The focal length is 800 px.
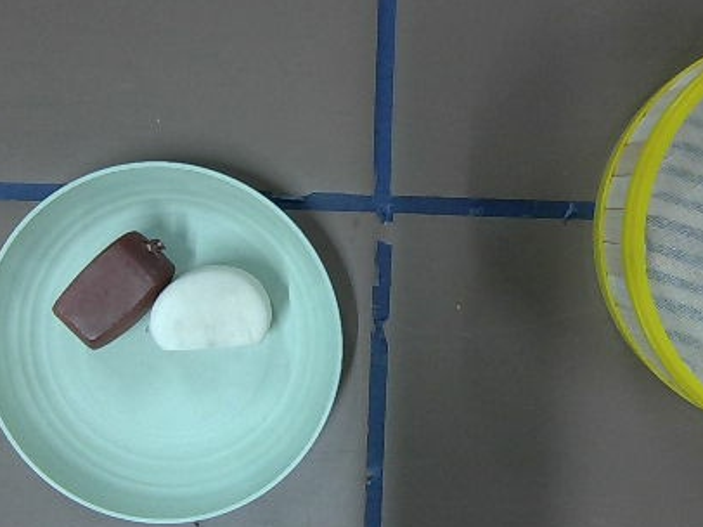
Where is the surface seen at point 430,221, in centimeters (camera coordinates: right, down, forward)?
(4.5, -2.4, 46.2)

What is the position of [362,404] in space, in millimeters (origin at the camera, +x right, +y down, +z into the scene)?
(7, 83, 471)

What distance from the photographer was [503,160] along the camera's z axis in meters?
0.46

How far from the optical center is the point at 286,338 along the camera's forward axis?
46.3 centimetres

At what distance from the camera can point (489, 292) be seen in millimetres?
464

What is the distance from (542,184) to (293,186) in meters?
0.14

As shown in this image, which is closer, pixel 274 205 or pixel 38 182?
pixel 274 205

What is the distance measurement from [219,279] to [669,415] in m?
0.27

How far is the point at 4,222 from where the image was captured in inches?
18.48

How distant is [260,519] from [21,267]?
200 mm

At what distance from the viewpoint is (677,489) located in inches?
18.47

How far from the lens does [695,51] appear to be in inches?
17.78

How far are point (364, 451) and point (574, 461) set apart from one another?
12.3cm

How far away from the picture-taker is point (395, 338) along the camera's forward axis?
0.47 metres

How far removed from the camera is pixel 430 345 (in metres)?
0.47

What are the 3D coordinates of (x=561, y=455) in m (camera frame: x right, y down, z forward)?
(0.124, 0.113, 0.470)

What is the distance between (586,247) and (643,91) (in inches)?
3.67

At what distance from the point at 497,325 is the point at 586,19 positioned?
17.9cm

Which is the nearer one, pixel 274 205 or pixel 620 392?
pixel 274 205

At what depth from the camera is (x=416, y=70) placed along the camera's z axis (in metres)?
0.46

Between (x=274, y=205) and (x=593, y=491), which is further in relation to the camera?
(x=593, y=491)
